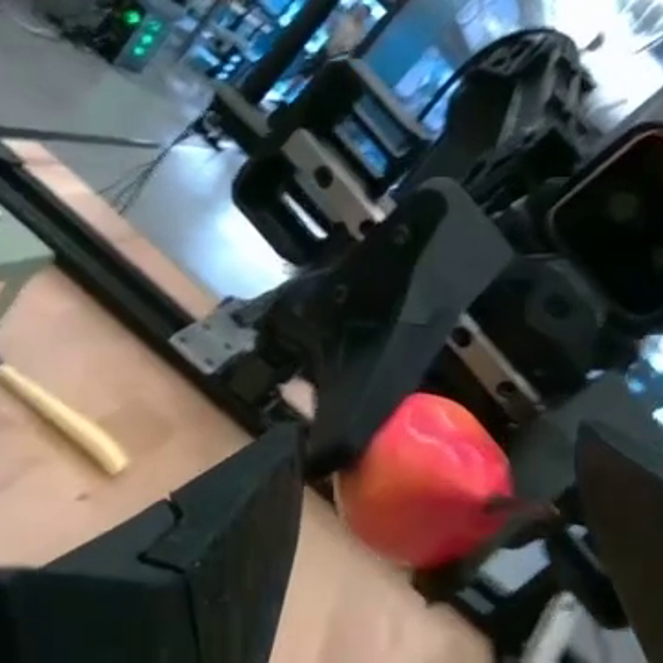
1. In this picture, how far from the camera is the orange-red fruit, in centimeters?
10.5
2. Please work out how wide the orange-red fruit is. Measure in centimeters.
2.7
